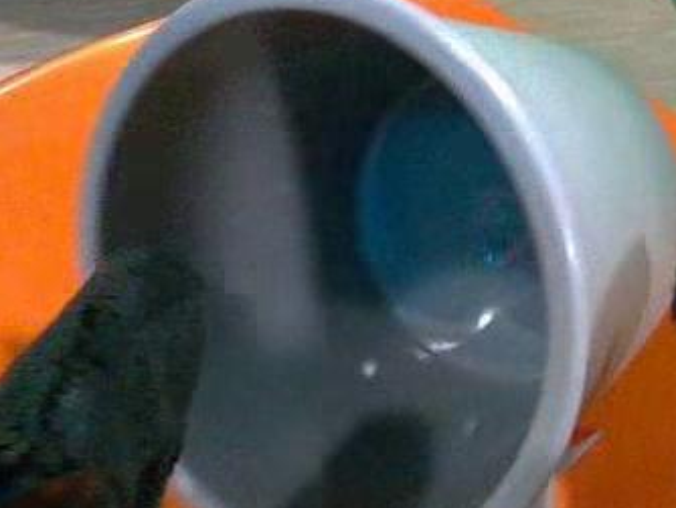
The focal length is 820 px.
Estimate the camera's range to the spot at (458, 63). Use millimeters. Tell me briefly. Around 94 mm.
Depth of the spot at (638, 13) minus depth of the spot at (555, 415)? Use millimeters. Tell me briefly. Roughly 218 mm farther from the camera.
How far do you reckon the spot at (75, 434) is from the spot at (462, 320)? Use millimeters. Tell me briefly. Approximately 108 mm.
The spot at (256, 274) is less than 70 mm from camera, true? no
Using depth, how far is the spot at (638, 13) from the spot at (567, 205)? Use millimeters. Tell me briefly. approx 255 mm
In this picture, how far from the camera is the spot at (462, 320)? Use millimeters. Tell me briefly. The spot at (462, 320) sits about 165 mm away.
Depth reading at the spot at (567, 205)? Use millimeters. Tell me briefly. Approximately 92 mm.
How far away does the spot at (75, 434) sit from the point where this was shot? Use millimeters. Tell me briefly. Around 68 mm.
